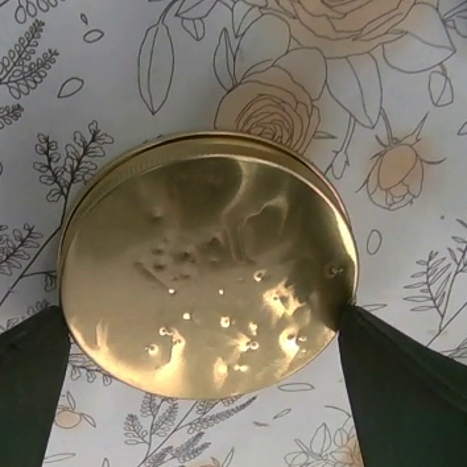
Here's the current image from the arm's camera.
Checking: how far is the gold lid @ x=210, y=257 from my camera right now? around 130 mm
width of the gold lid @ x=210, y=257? around 77 mm
